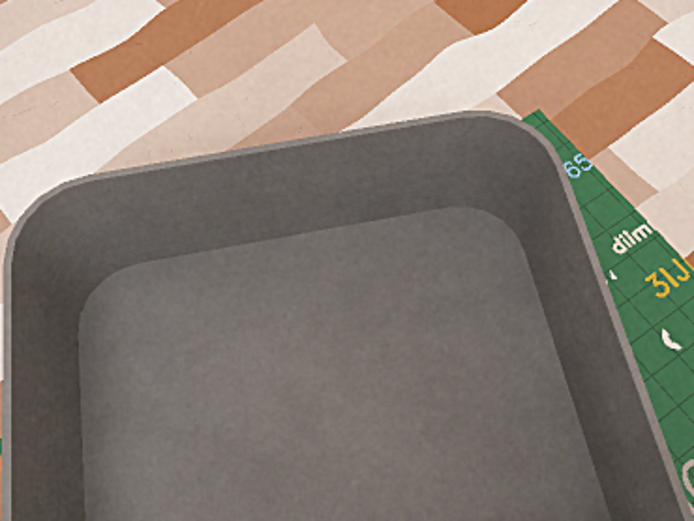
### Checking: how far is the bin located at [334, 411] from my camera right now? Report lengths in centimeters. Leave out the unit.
32.3

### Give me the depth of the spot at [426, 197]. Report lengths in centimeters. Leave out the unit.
34.8

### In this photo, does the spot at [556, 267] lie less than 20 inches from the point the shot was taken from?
yes

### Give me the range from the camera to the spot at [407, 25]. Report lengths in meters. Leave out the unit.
0.410

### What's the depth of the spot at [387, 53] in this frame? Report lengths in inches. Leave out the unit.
15.9

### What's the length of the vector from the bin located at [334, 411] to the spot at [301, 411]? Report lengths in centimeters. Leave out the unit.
1.3

